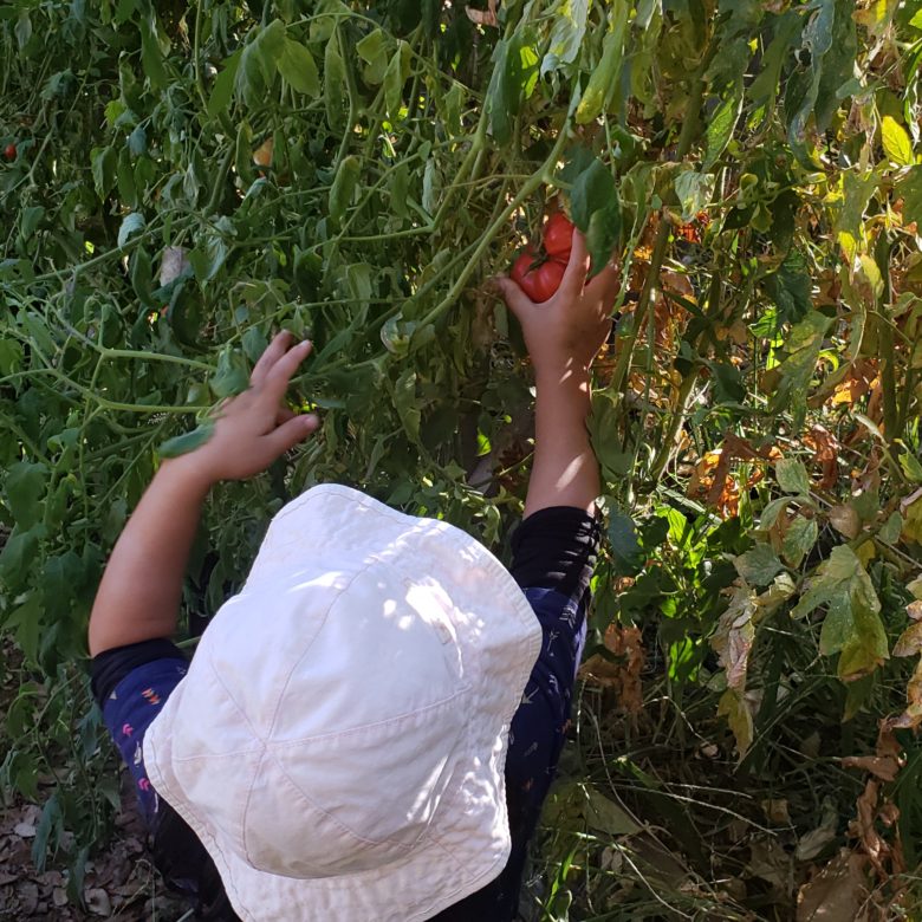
Query: Before I do anything, I need to know how wide the white bucket hat at (350, 716) is. Tell me briefly.
Result: About 0.28 metres, judging by the image.
Query: Where along the depth axis is the navy blue shirt at (532, 726), counting from the camera? Tell me briefly.
Result: Close to 1.30 metres.
Query: Would the hat crown at (331, 724) go between two walls 0.4 metres apart? Reply YES or NO.
Result: YES.
Query: The navy blue shirt at (532, 726): how wide? Tell me briefly.
Result: Probably around 0.31 metres.
Query: How much distance lies between the shirt cuff at (127, 663) and the hat crown at (331, 724), point to point? Tell me briefly.
Result: About 0.29 metres, straight-line.
Query: Between the white bucket hat at (350, 716) and the red tomato at (538, 276), what's closest to the camera? Tell me briefly.
Result: The white bucket hat is closer to the camera.
